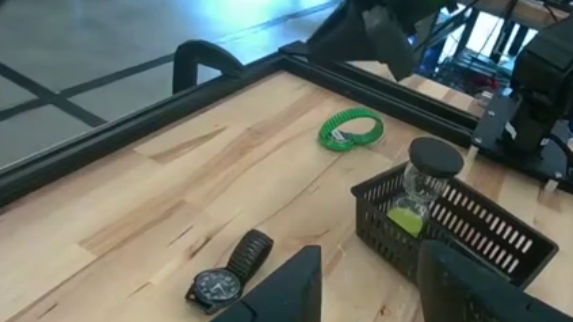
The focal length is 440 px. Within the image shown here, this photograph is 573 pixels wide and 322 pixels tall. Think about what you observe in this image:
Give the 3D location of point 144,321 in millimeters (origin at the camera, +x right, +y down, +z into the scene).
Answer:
(-96, 110, 306)

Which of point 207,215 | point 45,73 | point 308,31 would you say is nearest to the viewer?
point 207,215

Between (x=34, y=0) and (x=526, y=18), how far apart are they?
2.918m

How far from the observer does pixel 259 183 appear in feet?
1.474

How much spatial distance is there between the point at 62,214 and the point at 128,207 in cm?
4.9

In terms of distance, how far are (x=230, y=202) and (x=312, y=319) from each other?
342 millimetres

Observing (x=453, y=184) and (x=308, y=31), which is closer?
(x=453, y=184)

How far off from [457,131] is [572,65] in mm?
161

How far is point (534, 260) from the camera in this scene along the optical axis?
1.176 ft

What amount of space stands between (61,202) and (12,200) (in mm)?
35

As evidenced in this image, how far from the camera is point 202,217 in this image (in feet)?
1.305

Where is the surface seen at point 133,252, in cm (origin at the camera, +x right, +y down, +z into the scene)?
(-11.8, 7.2, 35.4)

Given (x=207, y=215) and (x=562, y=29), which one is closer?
(x=207, y=215)

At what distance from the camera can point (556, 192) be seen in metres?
0.523

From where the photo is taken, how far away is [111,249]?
353 millimetres

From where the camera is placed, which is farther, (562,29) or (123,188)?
(562,29)

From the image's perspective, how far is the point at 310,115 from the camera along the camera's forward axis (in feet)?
1.912

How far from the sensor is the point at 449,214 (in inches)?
16.52

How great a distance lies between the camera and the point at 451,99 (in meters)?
0.693

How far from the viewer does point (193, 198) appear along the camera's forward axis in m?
0.417

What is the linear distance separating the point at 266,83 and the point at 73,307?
0.411 meters

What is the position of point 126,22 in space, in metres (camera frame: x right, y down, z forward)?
(-1.019, -0.891, 3.003)

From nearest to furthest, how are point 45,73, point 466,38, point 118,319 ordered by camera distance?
point 118,319 < point 45,73 < point 466,38
